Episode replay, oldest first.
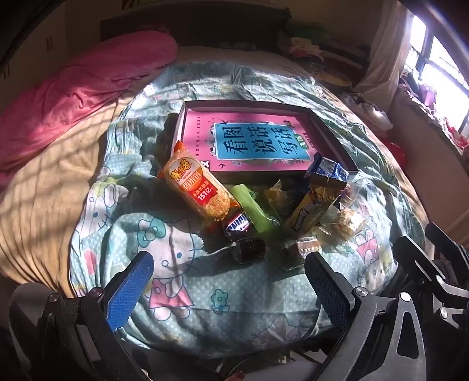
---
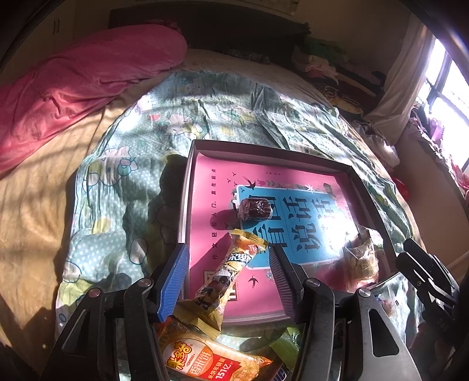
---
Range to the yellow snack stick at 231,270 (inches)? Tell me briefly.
Looks like 5.4 inches.
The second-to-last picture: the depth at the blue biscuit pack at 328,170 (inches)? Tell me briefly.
The blue biscuit pack at 328,170 sits about 8.3 inches away.
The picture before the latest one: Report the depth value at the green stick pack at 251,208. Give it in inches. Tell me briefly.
Depth: 8.4 inches.
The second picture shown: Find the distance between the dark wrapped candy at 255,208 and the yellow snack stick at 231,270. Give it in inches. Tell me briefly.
About 3.1 inches, straight-line.
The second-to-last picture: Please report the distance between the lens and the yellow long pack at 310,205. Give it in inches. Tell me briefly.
6.3 inches or so.
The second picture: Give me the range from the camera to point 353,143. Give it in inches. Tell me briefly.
Close to 18.1 inches.
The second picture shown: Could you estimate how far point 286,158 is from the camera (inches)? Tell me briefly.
Close to 11.1 inches.
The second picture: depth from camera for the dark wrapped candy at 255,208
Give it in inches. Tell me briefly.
It's about 7.7 inches away.
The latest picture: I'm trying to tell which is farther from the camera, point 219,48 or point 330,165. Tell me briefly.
Point 219,48.
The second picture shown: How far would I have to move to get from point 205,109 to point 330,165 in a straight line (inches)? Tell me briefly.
Close to 11.0 inches.
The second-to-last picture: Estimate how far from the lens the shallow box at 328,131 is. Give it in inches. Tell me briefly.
About 12.9 inches.
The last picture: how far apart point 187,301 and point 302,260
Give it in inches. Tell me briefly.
Roughly 5.5 inches in a straight line.
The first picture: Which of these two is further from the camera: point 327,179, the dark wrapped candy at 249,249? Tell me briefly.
Probably the dark wrapped candy at 249,249.
